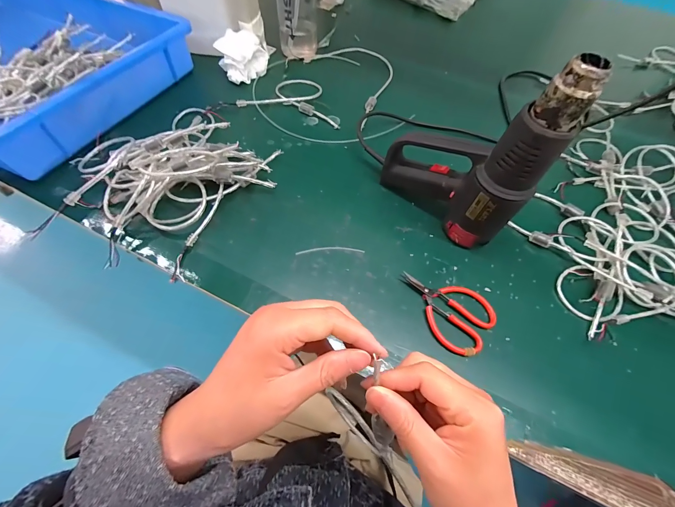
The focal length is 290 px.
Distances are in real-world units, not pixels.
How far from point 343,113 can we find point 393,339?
40.1cm

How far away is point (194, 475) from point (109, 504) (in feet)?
0.141

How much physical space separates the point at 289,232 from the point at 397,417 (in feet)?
0.917

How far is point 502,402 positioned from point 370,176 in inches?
13.52

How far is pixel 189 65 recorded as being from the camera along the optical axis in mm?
547

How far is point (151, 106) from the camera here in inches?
20.11

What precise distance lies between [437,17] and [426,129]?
17.07 inches

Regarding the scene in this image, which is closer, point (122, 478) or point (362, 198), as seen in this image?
point (122, 478)

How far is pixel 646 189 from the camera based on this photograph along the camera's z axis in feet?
1.515

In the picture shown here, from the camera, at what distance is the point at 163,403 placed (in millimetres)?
188

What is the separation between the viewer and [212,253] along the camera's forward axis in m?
0.379

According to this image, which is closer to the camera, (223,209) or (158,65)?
(223,209)

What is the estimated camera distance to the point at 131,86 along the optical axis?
46.6 centimetres

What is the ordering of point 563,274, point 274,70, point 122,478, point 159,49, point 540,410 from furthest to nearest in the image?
point 274,70
point 159,49
point 563,274
point 540,410
point 122,478

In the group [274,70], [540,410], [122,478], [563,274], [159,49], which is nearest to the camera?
[122,478]

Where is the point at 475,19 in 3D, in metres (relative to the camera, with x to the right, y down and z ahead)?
(0.345, -0.584, 0.738)

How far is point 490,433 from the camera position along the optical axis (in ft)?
0.531

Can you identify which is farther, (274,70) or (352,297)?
(274,70)

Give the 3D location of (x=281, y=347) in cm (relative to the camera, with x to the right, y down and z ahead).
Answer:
(-3.2, 5.3, 16.7)

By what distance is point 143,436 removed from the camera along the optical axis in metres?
0.174

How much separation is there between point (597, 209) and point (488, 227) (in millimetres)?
212

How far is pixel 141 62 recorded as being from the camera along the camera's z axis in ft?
1.518

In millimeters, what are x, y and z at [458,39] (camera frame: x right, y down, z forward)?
(287, -506, 698)
